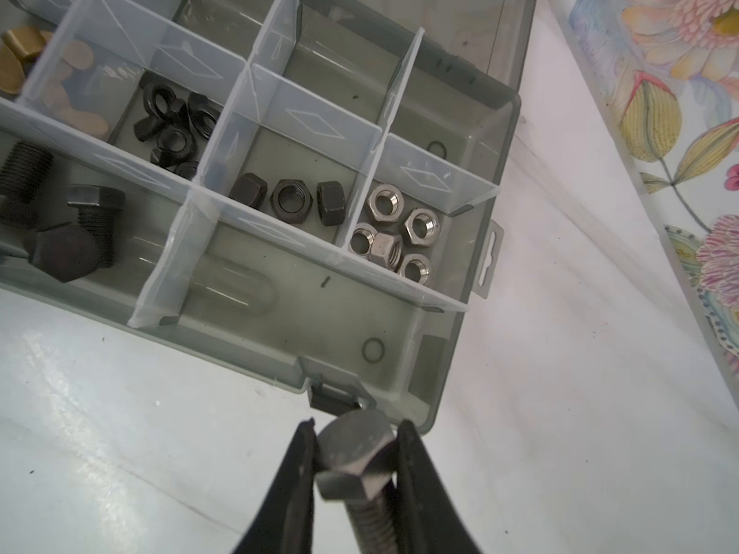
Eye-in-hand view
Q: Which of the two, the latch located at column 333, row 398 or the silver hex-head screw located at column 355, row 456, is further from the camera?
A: latch
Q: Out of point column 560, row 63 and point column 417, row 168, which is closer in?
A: point column 417, row 168
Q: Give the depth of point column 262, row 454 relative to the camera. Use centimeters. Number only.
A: 18.8
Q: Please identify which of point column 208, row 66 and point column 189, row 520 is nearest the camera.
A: point column 208, row 66
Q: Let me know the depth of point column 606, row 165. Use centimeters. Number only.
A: 27.3
